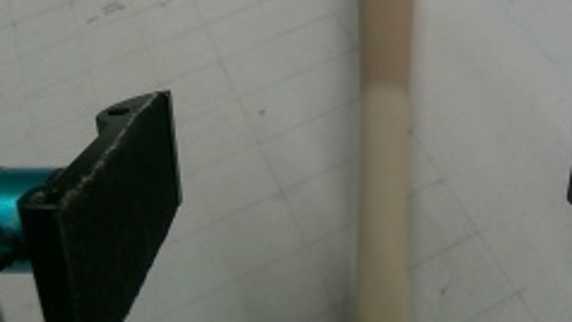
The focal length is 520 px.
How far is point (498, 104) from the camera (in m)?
0.18
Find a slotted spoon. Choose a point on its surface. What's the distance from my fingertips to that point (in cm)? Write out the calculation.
Where the fingertips would meet: at (360, 130), depth: about 11.2 cm
Slotted spoon: at (383, 111), depth: about 17.4 cm
Ahead = object depth - fingertip depth = 17.4 - 11.2 = 6.2 cm
Right of the fingertips: about 1.2 cm
Down from the fingertips: about -0.3 cm
Total distance = sqrt(ahead^2 + right^2 + down^2) = sqrt(6.2^2 + 1.2^2 + (-0.3)^2) = 6.3 cm
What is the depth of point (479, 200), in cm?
16.0
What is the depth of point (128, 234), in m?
0.08
